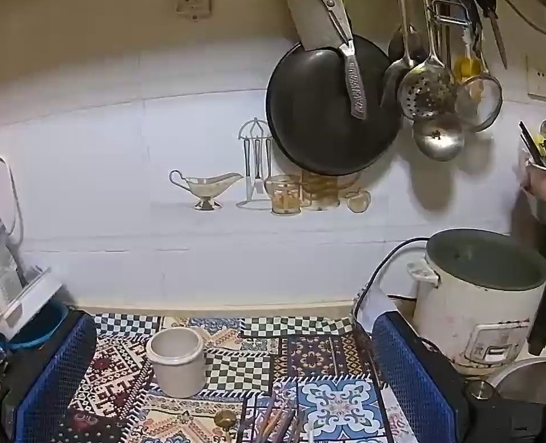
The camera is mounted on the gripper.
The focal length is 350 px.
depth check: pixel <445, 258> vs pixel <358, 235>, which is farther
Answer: pixel <358, 235>
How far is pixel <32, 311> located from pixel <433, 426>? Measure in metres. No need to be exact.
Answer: My estimate is 0.66m.
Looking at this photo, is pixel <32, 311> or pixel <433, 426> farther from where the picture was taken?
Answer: Pixel <32, 311> is deeper.
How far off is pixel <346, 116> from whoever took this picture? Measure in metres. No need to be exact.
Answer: Looks like 0.53m.
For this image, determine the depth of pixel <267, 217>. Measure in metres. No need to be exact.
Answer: That's 0.66m.
